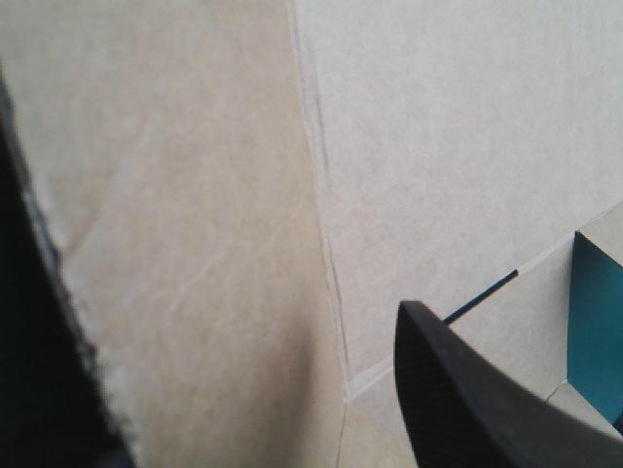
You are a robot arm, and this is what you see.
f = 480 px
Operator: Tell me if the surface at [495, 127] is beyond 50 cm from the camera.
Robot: no
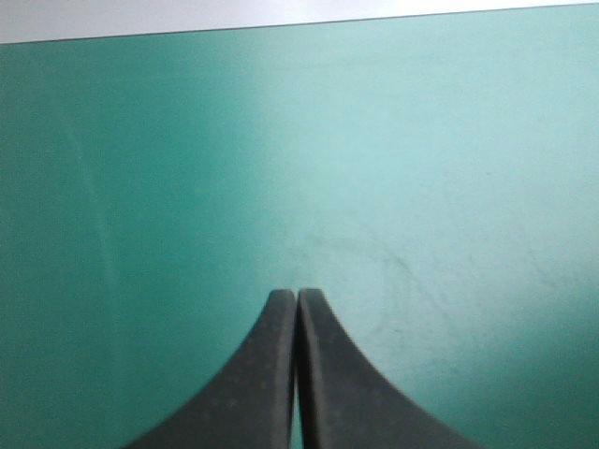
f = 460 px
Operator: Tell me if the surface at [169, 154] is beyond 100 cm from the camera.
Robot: no
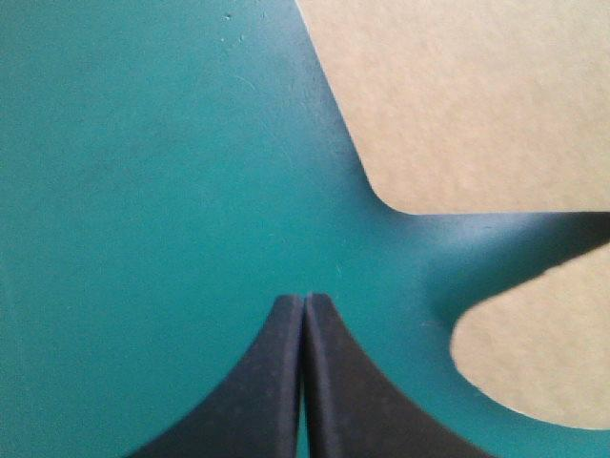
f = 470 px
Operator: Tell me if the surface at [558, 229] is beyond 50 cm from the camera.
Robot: no
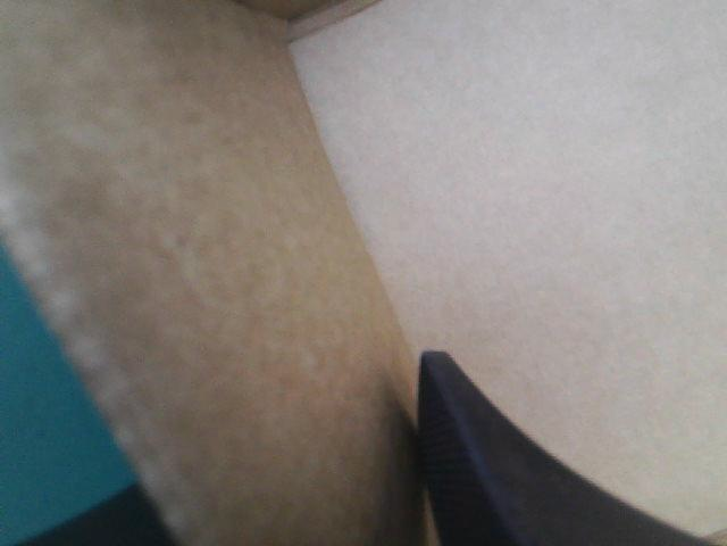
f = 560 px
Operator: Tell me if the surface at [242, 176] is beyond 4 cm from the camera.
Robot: yes
